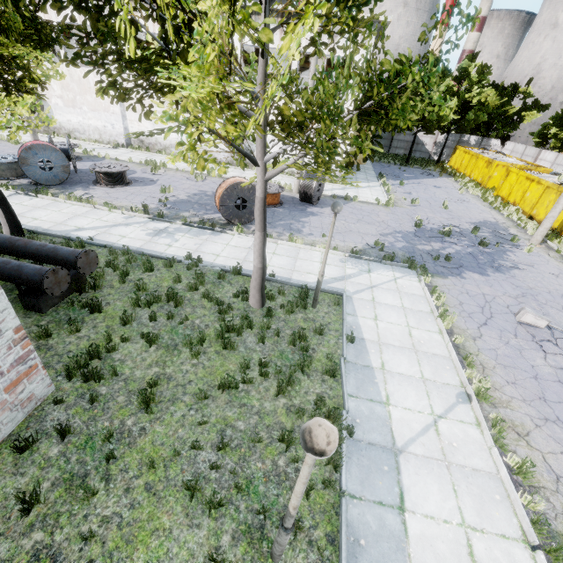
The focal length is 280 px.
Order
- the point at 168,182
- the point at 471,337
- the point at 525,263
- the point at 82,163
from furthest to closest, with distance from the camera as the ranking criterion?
the point at 82,163, the point at 168,182, the point at 525,263, the point at 471,337

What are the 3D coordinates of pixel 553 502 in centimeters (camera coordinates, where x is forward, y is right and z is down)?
(512, 495, 402)

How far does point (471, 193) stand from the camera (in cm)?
2547

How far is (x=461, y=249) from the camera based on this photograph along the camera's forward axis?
14.5 meters

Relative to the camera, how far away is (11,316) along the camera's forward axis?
4656mm

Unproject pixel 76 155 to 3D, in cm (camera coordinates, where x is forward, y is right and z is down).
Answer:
(2089, -1518, -937)

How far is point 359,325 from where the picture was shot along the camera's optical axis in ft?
28.2

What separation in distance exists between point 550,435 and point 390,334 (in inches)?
154

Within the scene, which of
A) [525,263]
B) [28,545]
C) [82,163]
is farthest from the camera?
[82,163]

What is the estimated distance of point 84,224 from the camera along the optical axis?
11.9 m

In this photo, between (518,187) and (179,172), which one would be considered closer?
(179,172)

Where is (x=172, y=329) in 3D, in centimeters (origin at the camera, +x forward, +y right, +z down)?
(757, -292, 129)

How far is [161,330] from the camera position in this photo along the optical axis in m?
7.49

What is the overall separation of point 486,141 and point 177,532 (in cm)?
5040

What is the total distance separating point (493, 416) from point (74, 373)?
931cm

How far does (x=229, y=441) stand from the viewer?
203 inches

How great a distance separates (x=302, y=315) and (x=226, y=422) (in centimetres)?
392

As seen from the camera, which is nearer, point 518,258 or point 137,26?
point 137,26

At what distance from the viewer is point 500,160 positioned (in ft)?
90.6

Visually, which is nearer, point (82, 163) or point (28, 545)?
point (28, 545)

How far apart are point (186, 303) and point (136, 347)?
199 cm

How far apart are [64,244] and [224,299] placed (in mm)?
6379

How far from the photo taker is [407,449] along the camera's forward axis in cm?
561
